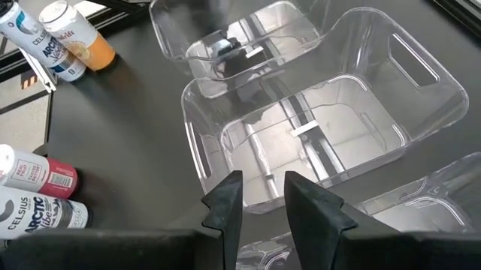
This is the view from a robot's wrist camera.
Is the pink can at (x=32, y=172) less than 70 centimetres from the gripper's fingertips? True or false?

true

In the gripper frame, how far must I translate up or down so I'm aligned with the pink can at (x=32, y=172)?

down by 10.7 centimetres

